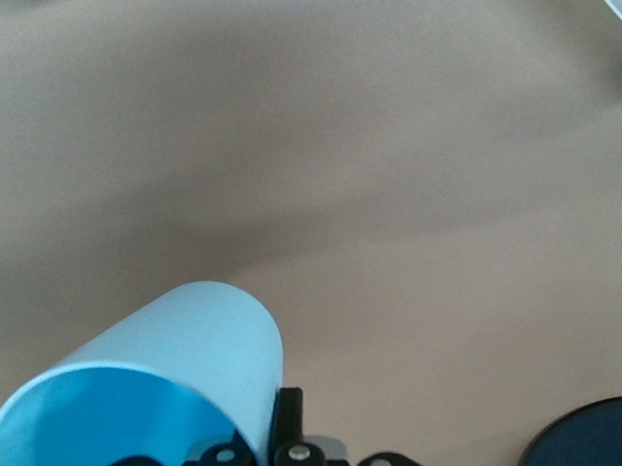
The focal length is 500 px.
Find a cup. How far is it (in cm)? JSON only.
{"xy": [184, 374], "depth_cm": 12.7}
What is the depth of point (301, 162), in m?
0.293
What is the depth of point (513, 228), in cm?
31.6
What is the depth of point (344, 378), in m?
0.365
